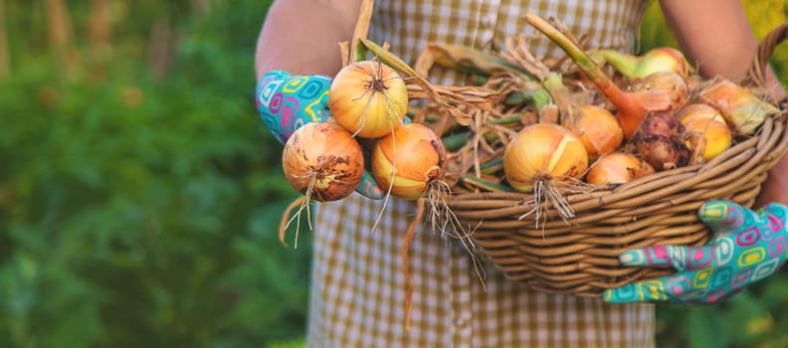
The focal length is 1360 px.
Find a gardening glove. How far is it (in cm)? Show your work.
Position in the image: (714, 261)
Opposite edges: (605, 300), (784, 227)
Span in the image = √((784 - 605)² + (300 - 227)²) = 193 px
True span ≈ 19.3 cm
Depth = focal length · true span / span in the image = 1360 · 19.3 / 193 = 136.0 cm
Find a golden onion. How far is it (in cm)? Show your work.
Position in the image: (543, 156)
Opposite edges: (503, 164), (585, 149)
Span in the image = √((585 - 503)² + (164 - 149)²) = 83 px
True span ≈ 8.0 cm
Depth = focal length · true span / span in the image = 1360 · 8.0 / 83 = 131.1 cm
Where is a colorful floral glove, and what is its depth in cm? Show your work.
Position in the image: (299, 110)
Opposite edges: (265, 75), (382, 197)
Span in the image = √((382 - 265)² + (197 - 75)²) = 169 px
True span ≈ 15.9 cm
Depth = focal length · true span / span in the image = 1360 · 15.9 / 169 = 128.0 cm
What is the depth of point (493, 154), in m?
1.369
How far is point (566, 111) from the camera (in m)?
1.380
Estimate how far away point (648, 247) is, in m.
1.326
